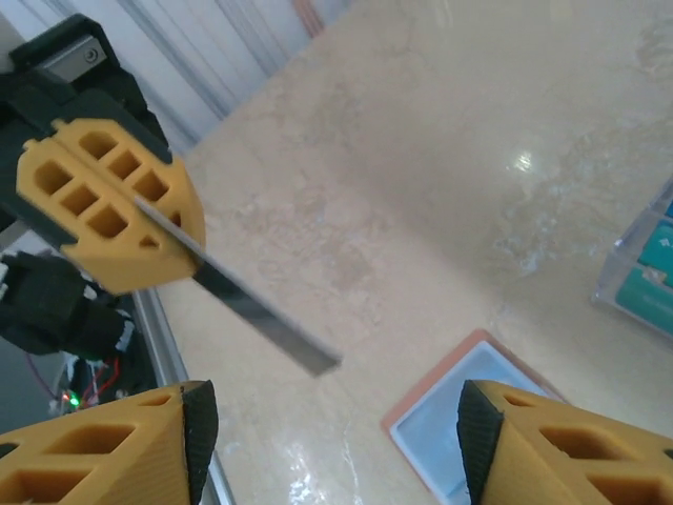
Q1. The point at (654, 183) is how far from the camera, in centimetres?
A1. 31.1 centimetres

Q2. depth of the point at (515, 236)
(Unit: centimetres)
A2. 34.2 centimetres

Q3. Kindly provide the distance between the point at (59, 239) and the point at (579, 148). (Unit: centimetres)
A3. 38.4 centimetres

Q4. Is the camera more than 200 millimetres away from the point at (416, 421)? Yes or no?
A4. yes

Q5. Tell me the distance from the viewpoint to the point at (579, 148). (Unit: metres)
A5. 0.355 metres

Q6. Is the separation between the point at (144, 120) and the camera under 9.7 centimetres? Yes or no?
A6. no

